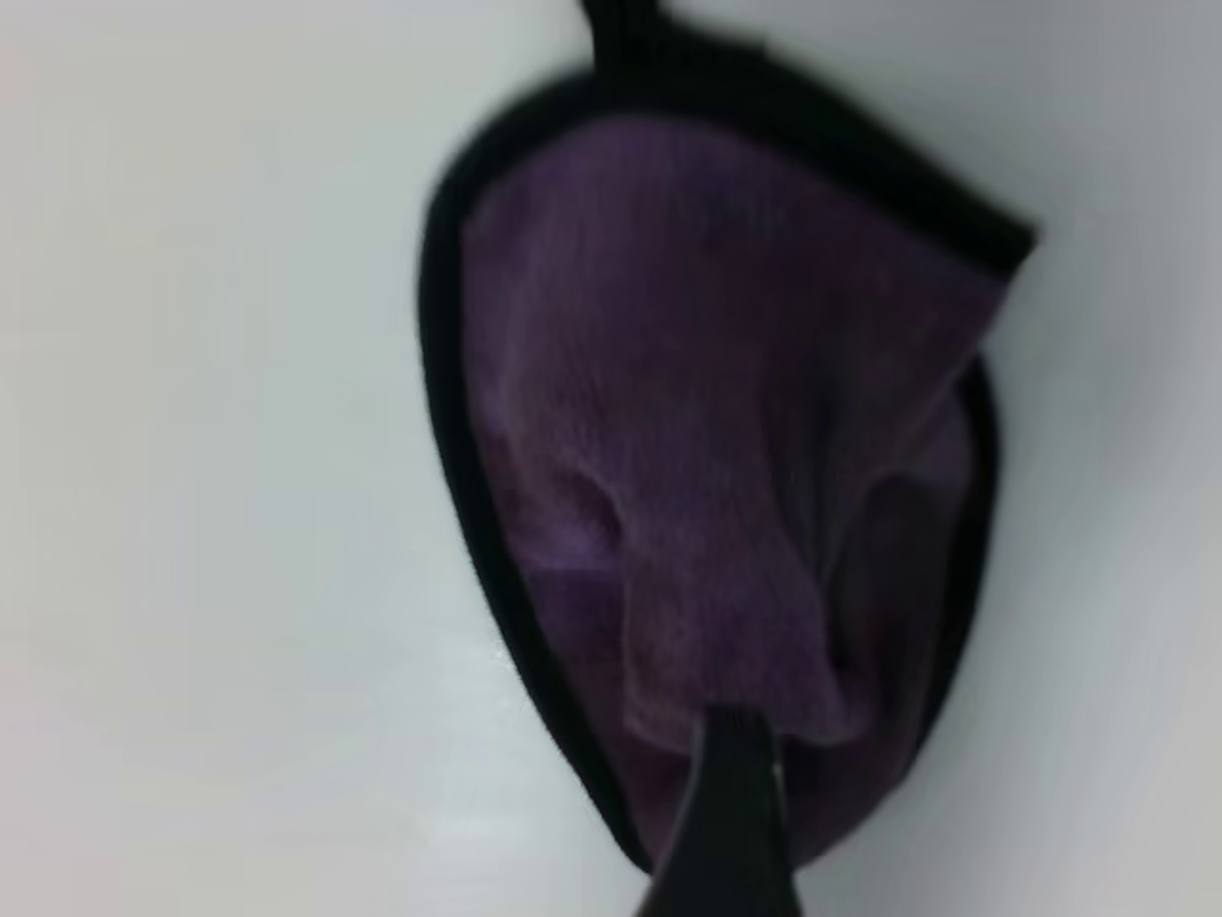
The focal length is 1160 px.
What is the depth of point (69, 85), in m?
0.212
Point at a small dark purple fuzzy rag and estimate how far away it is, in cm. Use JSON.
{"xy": [715, 354], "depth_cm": 21.1}
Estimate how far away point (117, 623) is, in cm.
25.6
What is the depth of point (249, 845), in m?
0.277
